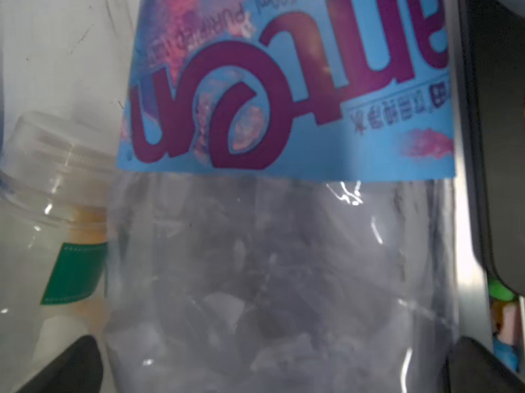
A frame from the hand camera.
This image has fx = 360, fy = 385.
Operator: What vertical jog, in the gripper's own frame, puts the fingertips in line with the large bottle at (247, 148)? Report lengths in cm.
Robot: up: 5.2 centimeters
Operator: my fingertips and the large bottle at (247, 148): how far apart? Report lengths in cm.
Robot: 5.4 centimeters
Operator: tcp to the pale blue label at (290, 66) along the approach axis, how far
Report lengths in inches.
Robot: 0.7 inches
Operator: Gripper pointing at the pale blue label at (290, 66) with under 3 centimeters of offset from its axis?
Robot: no
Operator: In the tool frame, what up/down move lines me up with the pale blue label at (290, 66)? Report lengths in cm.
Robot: up: 6.8 centimeters
